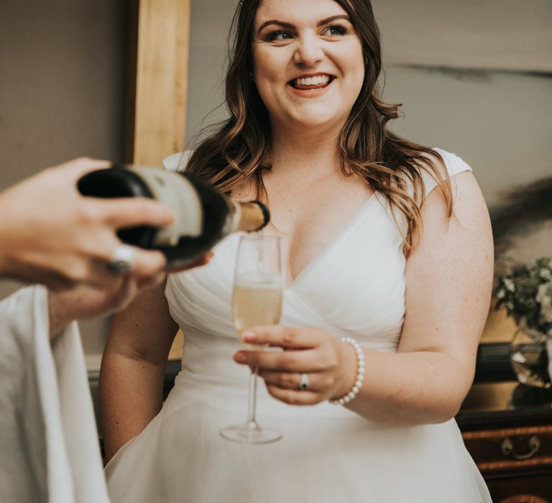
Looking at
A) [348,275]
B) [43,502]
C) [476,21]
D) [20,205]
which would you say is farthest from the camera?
[476,21]

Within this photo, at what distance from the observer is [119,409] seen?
6.86 feet

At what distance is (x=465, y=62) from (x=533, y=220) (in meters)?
0.79

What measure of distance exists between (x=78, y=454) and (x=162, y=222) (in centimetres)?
54

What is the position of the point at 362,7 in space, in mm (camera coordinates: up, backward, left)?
(653, -2045, -232)

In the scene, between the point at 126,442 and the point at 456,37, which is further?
the point at 456,37

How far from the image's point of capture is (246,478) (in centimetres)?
175

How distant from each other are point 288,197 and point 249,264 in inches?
25.3

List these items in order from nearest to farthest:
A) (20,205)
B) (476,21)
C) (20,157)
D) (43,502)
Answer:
(20,205)
(43,502)
(20,157)
(476,21)

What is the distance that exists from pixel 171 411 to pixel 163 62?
137 centimetres

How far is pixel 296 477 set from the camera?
5.68ft

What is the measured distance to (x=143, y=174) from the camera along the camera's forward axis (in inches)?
42.7

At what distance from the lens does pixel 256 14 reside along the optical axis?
2084 millimetres

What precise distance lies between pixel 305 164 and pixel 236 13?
65cm

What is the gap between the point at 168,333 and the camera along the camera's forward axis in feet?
7.06

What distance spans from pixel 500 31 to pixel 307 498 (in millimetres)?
2424

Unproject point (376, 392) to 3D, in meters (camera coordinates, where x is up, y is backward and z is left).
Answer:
(-0.28, -1.49, -0.20)

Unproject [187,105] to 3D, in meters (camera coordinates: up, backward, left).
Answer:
(0.56, -2.93, 0.34)

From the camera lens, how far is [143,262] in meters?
1.00

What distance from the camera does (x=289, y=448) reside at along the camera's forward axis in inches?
69.3

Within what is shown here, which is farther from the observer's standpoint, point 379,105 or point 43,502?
point 379,105

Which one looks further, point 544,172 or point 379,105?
point 544,172

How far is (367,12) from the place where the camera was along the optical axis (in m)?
2.07
